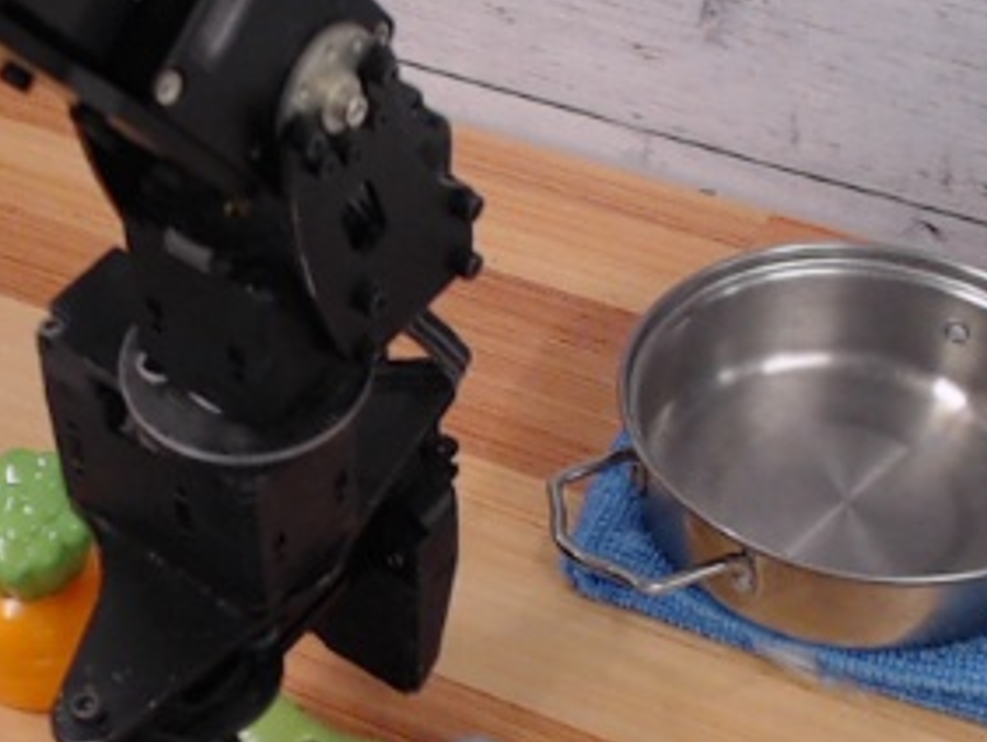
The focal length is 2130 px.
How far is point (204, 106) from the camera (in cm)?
25.7
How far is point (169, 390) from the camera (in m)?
0.330
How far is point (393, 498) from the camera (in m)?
0.391
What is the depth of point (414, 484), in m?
0.392
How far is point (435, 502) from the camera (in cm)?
39.0
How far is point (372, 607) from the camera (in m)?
0.413
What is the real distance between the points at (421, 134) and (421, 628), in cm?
12.5
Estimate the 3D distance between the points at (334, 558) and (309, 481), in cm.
2.3
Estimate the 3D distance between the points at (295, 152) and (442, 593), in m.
0.155
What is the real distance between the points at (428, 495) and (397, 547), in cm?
1.1
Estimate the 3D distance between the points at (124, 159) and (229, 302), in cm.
2.9
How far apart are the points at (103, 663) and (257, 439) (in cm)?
5.4
